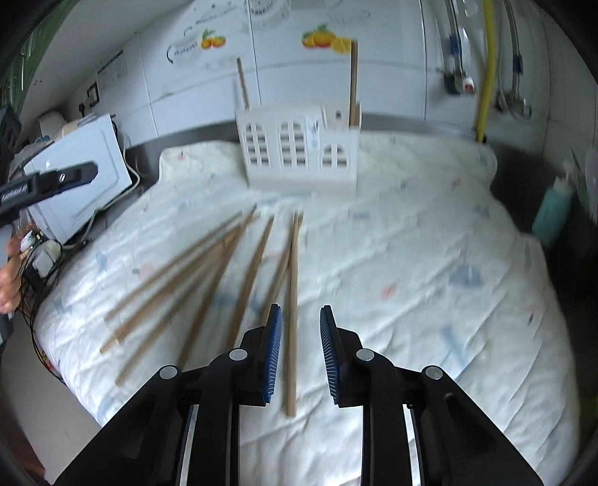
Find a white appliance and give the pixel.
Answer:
[102, 146]

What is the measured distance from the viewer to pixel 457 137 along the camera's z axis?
1.040ft

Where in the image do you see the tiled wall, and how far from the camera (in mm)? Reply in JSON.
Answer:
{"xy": [392, 75], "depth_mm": 300}

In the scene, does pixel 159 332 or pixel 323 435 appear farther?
pixel 159 332

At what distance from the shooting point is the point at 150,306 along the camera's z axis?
209 millimetres

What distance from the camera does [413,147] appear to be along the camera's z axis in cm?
35.3

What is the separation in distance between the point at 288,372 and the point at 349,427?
0.206 ft

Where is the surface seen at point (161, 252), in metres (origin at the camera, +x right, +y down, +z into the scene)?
(-0.191, -0.003, 0.280)

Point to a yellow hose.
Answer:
[490,67]

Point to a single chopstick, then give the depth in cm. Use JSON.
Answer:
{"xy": [292, 299], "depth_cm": 20.8}

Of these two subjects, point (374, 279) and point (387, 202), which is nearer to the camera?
point (374, 279)

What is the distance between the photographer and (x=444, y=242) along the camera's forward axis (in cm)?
24.6

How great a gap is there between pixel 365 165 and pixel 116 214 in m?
0.600

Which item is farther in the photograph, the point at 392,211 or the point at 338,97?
the point at 338,97

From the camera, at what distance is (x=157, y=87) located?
1.287ft

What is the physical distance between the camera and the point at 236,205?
353 millimetres

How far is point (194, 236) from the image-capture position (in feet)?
0.984

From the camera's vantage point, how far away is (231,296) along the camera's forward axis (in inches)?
8.51

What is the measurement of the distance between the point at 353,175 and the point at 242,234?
0.613ft

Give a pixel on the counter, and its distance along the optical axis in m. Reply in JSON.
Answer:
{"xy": [148, 151], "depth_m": 0.525}

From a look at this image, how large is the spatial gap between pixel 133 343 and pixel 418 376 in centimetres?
24.2

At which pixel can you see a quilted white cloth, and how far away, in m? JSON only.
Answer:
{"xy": [429, 269], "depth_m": 0.217}

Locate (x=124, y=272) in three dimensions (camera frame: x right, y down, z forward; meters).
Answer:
(-0.243, 0.025, 0.254)
